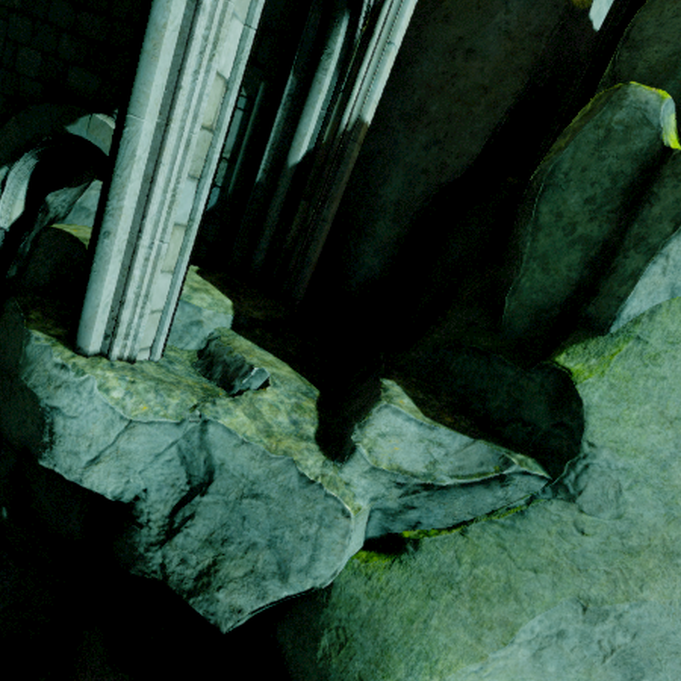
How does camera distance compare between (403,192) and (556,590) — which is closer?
(556,590)

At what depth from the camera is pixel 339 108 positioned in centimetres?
631

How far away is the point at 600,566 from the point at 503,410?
4.53 ft

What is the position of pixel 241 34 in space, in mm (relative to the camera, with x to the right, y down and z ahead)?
(-821, -2462, 4090)

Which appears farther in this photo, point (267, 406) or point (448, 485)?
point (267, 406)

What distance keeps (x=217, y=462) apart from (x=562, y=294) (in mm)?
3307

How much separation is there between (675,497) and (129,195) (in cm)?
469

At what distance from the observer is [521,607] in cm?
353

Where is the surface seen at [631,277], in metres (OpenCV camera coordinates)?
(2.22, -0.46, 3.90)

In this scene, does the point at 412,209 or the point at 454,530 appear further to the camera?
the point at 412,209

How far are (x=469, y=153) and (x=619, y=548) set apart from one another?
4.89m

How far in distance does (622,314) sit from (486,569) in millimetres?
2257

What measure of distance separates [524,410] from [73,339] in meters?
4.05

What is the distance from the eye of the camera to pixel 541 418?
13.3 feet

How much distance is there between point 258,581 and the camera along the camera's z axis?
13.3ft

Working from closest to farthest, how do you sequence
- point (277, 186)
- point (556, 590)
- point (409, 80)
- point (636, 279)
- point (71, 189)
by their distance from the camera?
point (556, 590), point (636, 279), point (277, 186), point (409, 80), point (71, 189)

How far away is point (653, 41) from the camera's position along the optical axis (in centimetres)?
456

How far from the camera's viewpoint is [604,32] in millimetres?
5526

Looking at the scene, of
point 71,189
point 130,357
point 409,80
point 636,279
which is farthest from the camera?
point 71,189

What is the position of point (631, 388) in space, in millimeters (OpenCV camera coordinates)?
(2166, 375, 3737)

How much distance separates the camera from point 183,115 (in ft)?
12.6

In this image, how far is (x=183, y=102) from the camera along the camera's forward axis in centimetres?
382

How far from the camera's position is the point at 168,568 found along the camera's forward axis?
14.1 ft
